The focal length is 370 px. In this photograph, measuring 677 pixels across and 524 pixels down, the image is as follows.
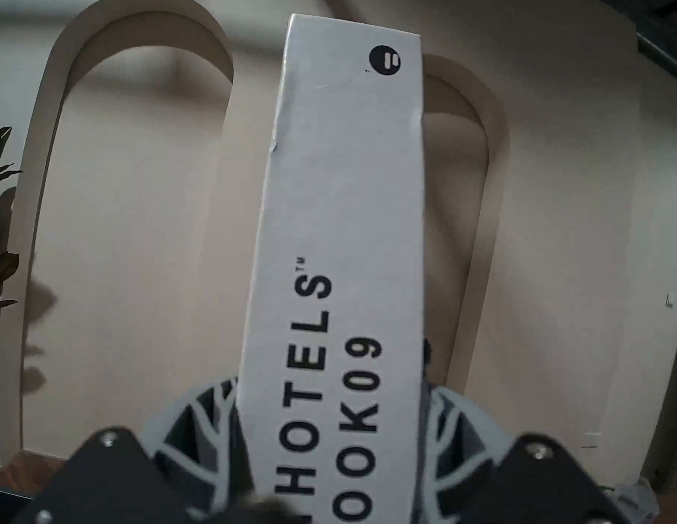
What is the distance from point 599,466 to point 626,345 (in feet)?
2.73

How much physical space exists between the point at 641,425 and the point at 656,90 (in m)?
2.33

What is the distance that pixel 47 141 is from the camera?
4.672ft

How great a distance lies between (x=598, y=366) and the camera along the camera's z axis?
184.6 centimetres

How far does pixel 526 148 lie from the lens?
1706mm

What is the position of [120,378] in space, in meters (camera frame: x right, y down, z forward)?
(-1.007, 0.537, 1.563)

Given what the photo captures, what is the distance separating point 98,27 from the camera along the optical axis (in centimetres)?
144.7

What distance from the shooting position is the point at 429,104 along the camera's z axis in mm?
1804

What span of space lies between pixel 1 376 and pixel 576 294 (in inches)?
107.94

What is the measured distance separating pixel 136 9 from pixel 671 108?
10.946 ft

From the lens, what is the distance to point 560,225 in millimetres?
1757

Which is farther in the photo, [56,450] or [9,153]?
[56,450]

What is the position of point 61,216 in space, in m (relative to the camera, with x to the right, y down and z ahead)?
(-1.239, -0.210, 1.489)

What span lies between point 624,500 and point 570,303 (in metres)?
0.94

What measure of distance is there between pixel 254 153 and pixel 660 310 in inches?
107.81

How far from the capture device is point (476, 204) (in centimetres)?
187.1

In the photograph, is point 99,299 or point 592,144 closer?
point 99,299

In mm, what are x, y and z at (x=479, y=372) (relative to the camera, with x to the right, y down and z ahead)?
(672, 522, 1694)

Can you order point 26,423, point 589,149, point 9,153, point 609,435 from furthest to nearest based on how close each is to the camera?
point 609,435 > point 589,149 > point 26,423 > point 9,153

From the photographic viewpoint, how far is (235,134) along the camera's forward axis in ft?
4.74

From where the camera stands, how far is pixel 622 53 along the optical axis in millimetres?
1835

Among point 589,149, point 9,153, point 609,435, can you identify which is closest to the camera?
point 9,153

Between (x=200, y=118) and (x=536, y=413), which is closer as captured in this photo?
(x=200, y=118)
